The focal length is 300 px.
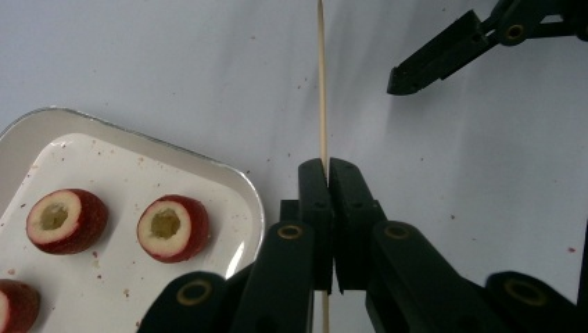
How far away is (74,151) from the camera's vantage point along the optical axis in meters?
0.17

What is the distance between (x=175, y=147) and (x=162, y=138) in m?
0.03

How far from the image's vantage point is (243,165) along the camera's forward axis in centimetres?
16.0

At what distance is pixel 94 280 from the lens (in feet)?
0.48

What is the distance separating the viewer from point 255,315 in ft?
0.16

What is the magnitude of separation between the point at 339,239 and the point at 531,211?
11.7 centimetres

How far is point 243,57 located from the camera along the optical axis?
17.7 centimetres

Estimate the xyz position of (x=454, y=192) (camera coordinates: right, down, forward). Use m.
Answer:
(0.078, 0.012, 0.146)

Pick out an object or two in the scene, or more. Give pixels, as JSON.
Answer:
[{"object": "skewer", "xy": [321, 83]}]

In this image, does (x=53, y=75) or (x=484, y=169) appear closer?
(x=484, y=169)

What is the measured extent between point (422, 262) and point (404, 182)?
0.10 meters

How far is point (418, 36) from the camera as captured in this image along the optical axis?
6.66 inches

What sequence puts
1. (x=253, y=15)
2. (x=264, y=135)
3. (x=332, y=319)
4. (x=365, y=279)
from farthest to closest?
1. (x=253, y=15)
2. (x=264, y=135)
3. (x=332, y=319)
4. (x=365, y=279)

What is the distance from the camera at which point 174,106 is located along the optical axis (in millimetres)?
173

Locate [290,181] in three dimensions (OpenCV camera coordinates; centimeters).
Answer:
(-0.2, 0.7, 15.5)

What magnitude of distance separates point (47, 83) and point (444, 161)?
0.775 feet

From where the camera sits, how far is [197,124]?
16.9 cm

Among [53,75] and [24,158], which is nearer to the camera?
[24,158]
